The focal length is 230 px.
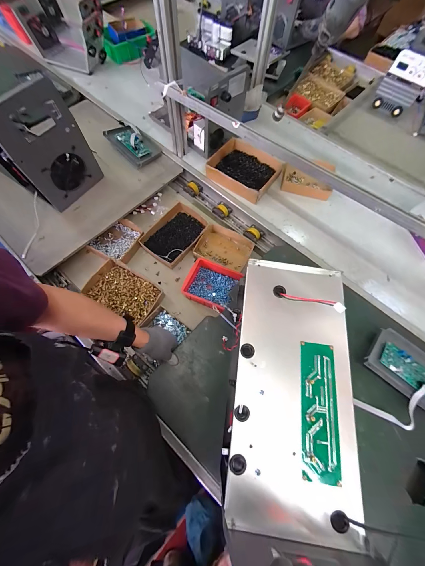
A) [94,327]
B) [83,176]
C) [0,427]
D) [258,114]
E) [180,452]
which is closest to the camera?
[0,427]

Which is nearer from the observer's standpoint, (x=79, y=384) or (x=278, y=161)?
(x=79, y=384)

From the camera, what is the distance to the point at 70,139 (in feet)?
2.139

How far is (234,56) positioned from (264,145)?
93.2 centimetres

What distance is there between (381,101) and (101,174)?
1236 mm

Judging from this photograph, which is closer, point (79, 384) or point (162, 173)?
point (79, 384)

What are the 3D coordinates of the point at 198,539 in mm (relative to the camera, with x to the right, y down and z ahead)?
(-51, 898, 798)

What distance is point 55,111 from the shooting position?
22.84 inches

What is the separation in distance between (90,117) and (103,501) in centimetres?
118.3

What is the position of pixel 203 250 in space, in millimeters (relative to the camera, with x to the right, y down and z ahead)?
(-32, -114, 811)

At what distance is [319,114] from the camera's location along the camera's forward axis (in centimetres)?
107.8

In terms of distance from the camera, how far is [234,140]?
85.3 cm

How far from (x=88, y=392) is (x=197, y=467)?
1.263ft

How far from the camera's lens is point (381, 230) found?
30.16 inches

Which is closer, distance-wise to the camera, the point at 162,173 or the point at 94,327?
the point at 94,327

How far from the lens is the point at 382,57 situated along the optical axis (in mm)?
1177

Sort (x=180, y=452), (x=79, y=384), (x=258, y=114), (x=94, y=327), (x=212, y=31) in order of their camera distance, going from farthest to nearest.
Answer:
(x=212, y=31)
(x=258, y=114)
(x=180, y=452)
(x=94, y=327)
(x=79, y=384)

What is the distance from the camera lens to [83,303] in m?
0.408

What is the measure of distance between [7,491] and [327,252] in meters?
0.816

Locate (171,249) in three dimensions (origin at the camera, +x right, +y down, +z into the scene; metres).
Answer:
(-0.143, -0.116, 0.787)

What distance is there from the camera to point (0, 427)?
0.587ft

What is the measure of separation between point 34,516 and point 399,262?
999 millimetres

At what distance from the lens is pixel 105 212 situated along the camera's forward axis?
0.759 m
